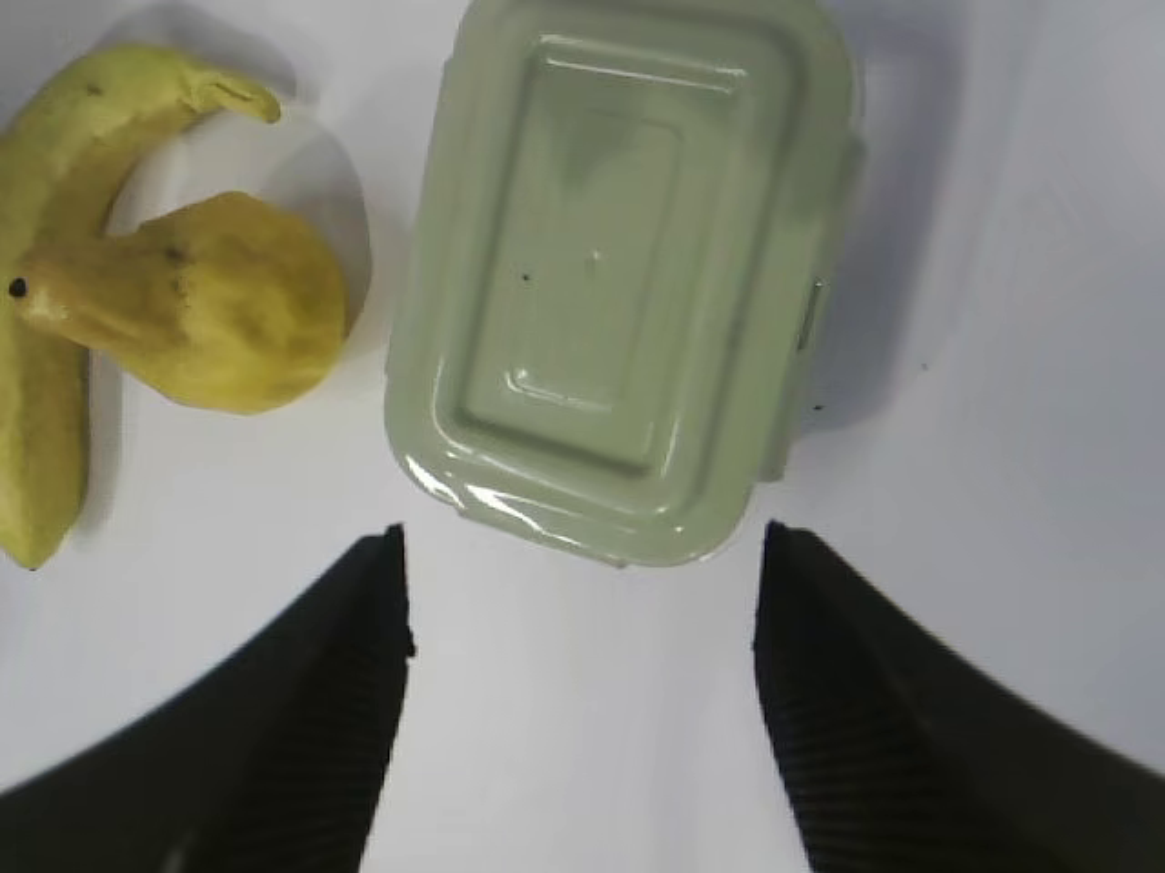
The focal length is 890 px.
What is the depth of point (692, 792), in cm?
28.0
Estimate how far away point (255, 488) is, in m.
0.32
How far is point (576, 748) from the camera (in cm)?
29.1
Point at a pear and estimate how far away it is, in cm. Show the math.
Location: (215, 304)
Edges: (143, 381), (237, 193)
Size in the image = √((237 - 143)² + (381 - 193)²) = 210 px
True size ≈ 6.2 cm
Depth = focal length · true size / size in the image = 890 · 6.2 / 210 = 26.3 cm
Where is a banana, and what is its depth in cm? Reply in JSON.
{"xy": [119, 100], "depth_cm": 28.8}
